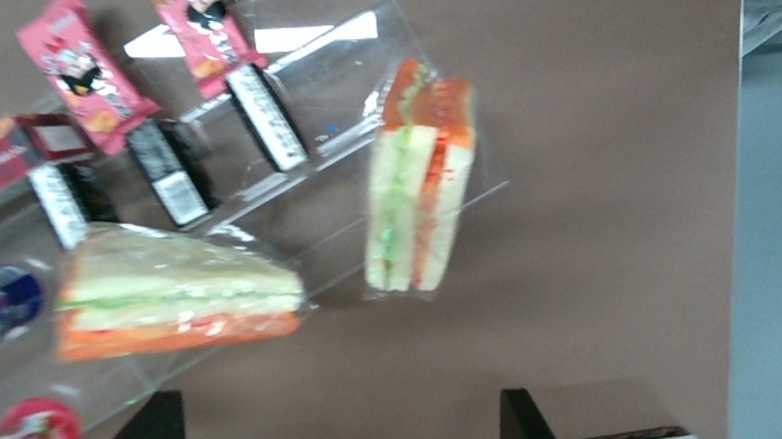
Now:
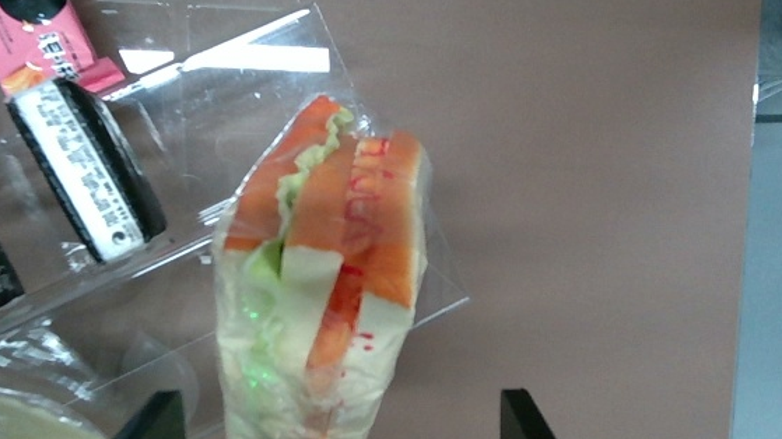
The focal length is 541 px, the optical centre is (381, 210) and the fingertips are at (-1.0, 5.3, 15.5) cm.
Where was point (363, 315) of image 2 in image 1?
[448, 158]
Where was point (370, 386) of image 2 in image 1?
[451, 206]
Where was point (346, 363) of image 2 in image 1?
[440, 188]
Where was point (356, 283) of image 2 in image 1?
[447, 144]
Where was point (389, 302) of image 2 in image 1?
[461, 148]
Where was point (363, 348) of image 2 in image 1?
[448, 179]
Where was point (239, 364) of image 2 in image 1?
[383, 200]
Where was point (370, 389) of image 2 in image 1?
[451, 208]
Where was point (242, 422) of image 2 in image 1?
[379, 247]
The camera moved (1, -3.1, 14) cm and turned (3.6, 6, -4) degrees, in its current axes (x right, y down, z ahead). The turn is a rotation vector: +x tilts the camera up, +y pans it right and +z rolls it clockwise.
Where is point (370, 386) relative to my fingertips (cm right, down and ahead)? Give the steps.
Match in image 1: (451, 206)
Lens distortion: small
Corrected for the turn = (451, 206) rotated by (-3.6, -6, 4) degrees = (393, 243)
Shift in y = 243 - 386 = -143 px
Pixels from centre = 243 - 210 = 33 px
Depth = (focal length × move down - pixels from centre × move ahead) / shift = (541 × (-3.1) - 33 × 14) / (-143) = (-1677.1 - 462) / (-143) = -2139.1 / (-143) = 15.0 cm
Right of the camera = (x - centre x) × depth / focal length = (370 - 381) × 15.0 / 541 = -0.3 cm
Down from the camera = (y - centre y) × depth / focal length = (386 - 210) × 15.0 / 541 = 4.9 cm
From the fingertips = (right, down, depth) - fingertips = (-0.3, 4.9, 15.0) - (-1.0, 5.3, 15.5) = (0.7, -0.4, -0.5) cm
Between the fingers? yes
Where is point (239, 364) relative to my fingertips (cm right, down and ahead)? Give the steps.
Match in image 1: (383, 200)
Lens distortion: small
Corrected for the turn = (383, 200) rotated by (-3.6, -6, 4) degrees = (326, 232)
Shift in y = 232 - 364 = -132 px
Pixels from centre = 232 - 210 = 22 px
Depth = (focal length × move down - pixels from centre × move ahead) / shift = (541 × (-3.1) - 22 × 14) / (-132) = (-1677.1 - 308) / (-132) = -1985.1 / (-132) = 15.0 cm
Right of the camera = (x - centre x) × depth / focal length = (239 - 381) × 15.0 / 541 = -3.9 cm
Down from the camera = (y - centre y) × depth / focal length = (364 - 210) × 15.0 / 541 = 4.3 cm
From the fingertips = (right, down, depth) - fingertips = (-3.9, 4.3, 15.0) - (-1.0, 5.3, 15.5) = (-2.9, -1.0, -0.5) cm
Between the fingers? maybe
